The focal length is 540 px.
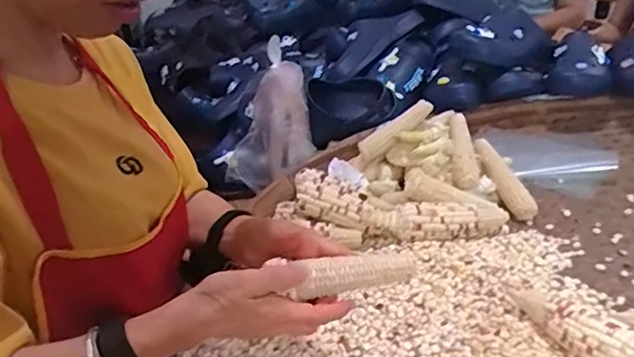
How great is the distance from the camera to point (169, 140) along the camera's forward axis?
2.385ft

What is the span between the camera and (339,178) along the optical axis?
2.767 ft

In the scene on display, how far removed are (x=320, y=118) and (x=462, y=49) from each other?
12.40 inches

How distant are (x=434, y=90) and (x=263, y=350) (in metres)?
0.676

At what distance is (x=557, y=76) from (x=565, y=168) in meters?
0.235

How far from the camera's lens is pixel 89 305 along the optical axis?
58.7cm

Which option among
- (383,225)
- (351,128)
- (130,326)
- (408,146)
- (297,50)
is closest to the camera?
(130,326)

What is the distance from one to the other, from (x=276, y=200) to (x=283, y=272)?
0.392 meters

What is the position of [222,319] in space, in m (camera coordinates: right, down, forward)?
(-0.079, 0.118, 0.456)

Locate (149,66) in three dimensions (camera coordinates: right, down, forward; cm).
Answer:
(-53.2, -35.5, 171.7)

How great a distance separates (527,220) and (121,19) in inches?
25.61

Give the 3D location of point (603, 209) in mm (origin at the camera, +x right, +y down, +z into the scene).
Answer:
(445, 48, 843)

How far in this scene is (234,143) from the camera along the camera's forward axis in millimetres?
1007

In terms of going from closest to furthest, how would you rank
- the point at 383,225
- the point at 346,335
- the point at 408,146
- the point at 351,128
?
the point at 346,335 → the point at 383,225 → the point at 408,146 → the point at 351,128

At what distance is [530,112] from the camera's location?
109.0cm

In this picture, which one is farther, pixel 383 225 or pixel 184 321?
pixel 383 225

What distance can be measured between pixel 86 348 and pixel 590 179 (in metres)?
0.805

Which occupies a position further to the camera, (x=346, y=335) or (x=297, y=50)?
(x=297, y=50)

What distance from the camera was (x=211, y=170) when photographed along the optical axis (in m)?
1.072

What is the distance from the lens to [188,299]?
45.4cm

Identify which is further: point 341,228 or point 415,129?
point 415,129

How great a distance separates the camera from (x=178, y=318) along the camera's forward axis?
450 millimetres

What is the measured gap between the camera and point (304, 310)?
462 millimetres
